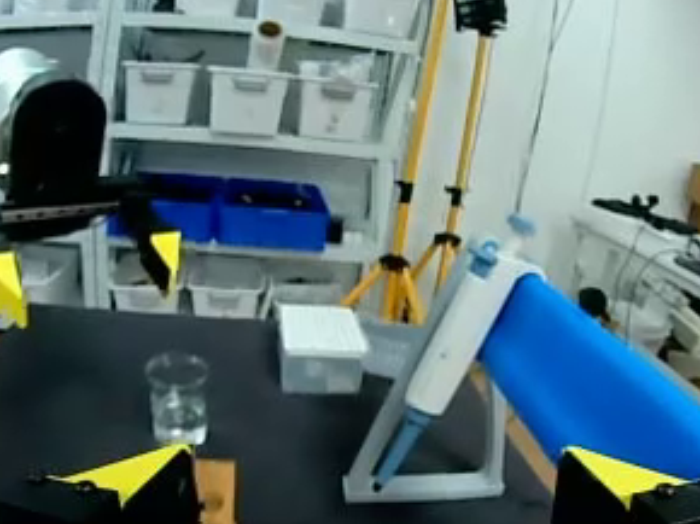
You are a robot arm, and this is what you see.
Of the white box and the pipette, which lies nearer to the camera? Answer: The pipette
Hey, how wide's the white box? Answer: 11.3 cm
